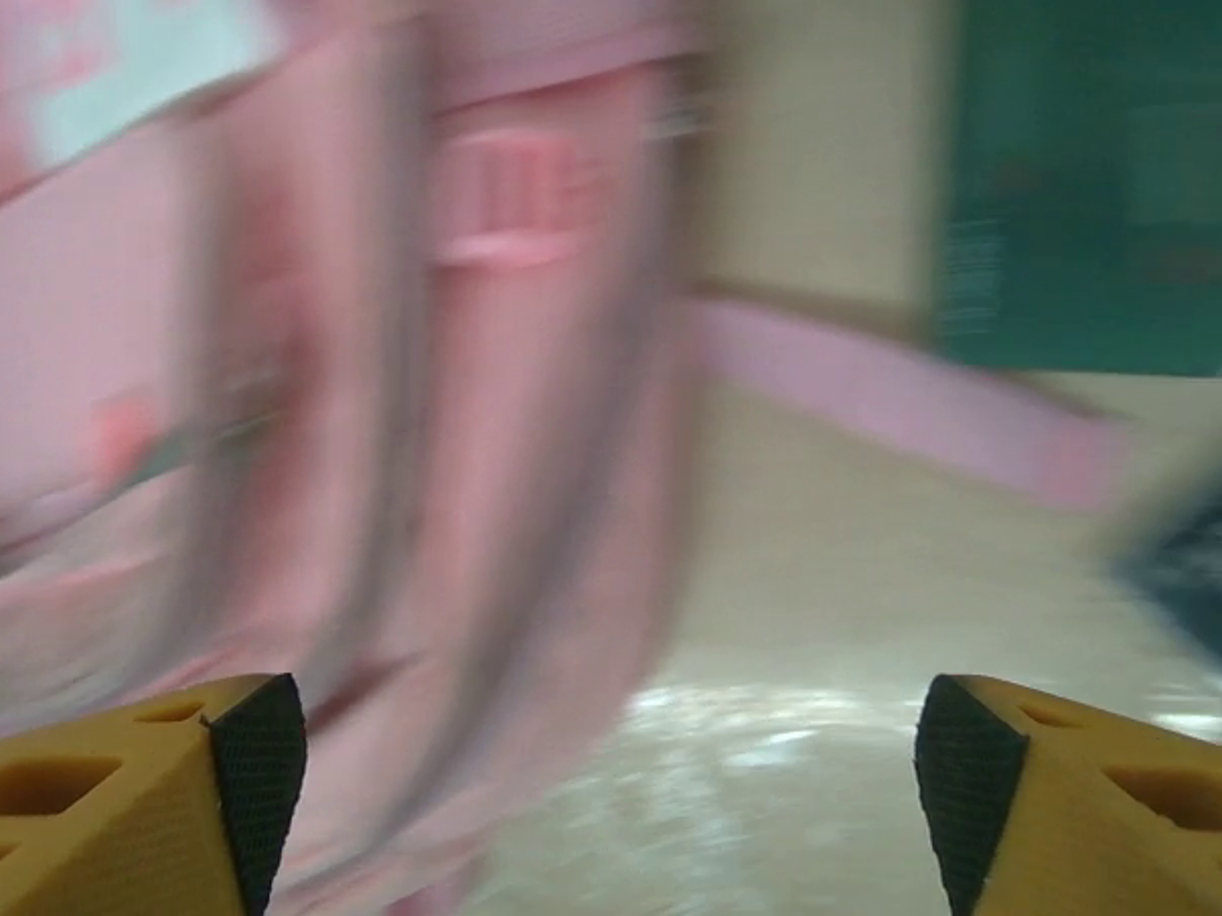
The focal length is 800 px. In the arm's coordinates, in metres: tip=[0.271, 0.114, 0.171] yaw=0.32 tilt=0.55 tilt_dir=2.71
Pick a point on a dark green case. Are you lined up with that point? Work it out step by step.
Dark green case: at (1097, 232)
Where the gripper would land: (830, 488)
Error right in the image ≈ 0.063 m
Error up in the image ≈ 0.069 m
Image right, in the arm's axes = (cos(yaw), sin(yaw)) = (cos(0.32), sin(0.32)) = (0.949, 0.315)
Image up, in the arm's axes = (-sin(yaw), cos(yaw)) = (-0.315, 0.949)
Move = error right × image right + error up × image up = 0.063 × (0.949, 0.315) + 0.069 × (-0.315, 0.949) = (0.038, 0.085) m
Goal = tip + move = (0.271, 0.114) + (0.038, 0.085) = (0.309, 0.199) m
Distance to move = √(0.038² + 0.085²) = 0.093 m
Lined up (within 0.02 m)? 0.093 ≥ 0.02, so no
